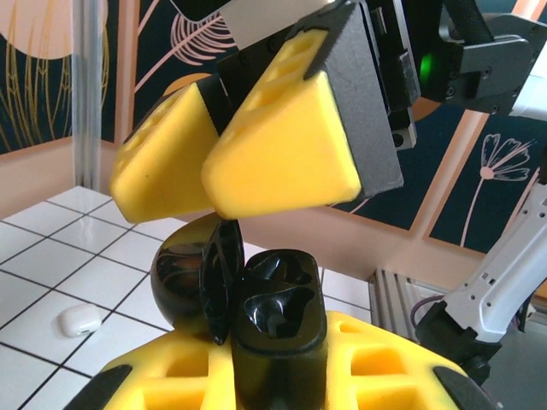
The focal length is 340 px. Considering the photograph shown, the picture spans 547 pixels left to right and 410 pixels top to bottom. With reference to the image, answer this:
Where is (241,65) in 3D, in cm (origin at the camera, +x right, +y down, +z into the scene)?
(-1.3, -6.3, 15.0)

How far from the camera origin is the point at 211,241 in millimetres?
77

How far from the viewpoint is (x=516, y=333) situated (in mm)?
682

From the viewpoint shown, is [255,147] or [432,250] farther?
[432,250]

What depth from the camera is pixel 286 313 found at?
0.081 meters

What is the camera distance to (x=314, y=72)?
79mm

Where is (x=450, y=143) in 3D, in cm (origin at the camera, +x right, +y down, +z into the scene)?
(34.6, -12.2, 64.9)

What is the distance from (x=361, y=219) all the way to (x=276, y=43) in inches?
25.44

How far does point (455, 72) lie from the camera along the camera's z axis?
19.1 centimetres

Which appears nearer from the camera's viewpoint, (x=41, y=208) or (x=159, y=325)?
(x=159, y=325)

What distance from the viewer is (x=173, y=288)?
68mm

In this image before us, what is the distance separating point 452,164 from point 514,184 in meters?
0.127

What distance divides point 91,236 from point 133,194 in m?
0.603

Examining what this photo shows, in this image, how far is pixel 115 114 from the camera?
2.495 feet

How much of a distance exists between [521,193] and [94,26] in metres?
0.921

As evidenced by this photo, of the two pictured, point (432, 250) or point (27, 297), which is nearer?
point (27, 297)

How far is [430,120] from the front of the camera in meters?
0.639
